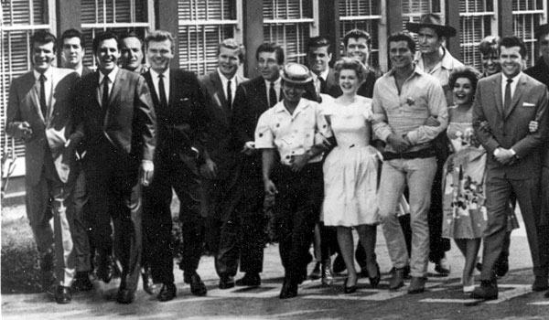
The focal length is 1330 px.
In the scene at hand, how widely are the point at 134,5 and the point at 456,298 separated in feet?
19.2

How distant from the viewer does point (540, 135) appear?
952 centimetres

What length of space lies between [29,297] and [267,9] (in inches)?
285

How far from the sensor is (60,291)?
9.59 meters

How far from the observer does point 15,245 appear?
33.5ft

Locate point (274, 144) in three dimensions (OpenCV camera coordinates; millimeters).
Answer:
(-3, -114, 10078)

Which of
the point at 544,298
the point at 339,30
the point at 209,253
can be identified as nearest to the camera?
the point at 544,298

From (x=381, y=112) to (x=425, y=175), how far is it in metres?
0.58

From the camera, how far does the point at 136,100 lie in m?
9.59

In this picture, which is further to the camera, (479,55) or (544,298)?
(479,55)

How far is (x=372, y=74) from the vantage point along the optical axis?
35.5 ft

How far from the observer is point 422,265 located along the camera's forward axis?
9828 mm

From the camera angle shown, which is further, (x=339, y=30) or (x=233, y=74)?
(x=339, y=30)

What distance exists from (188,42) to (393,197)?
18.1ft

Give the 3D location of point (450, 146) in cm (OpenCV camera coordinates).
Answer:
(134, -10, 1015)

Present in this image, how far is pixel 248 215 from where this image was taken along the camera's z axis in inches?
408

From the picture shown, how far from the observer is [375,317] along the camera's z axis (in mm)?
8914

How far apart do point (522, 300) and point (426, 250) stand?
875 millimetres

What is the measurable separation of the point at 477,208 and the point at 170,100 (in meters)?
2.42

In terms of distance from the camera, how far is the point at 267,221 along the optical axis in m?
12.7

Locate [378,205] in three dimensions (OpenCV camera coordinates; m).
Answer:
(0.78, 0.34, 10.01)

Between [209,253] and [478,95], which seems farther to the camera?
[209,253]

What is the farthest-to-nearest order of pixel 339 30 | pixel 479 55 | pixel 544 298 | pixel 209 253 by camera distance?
pixel 479 55, pixel 339 30, pixel 209 253, pixel 544 298
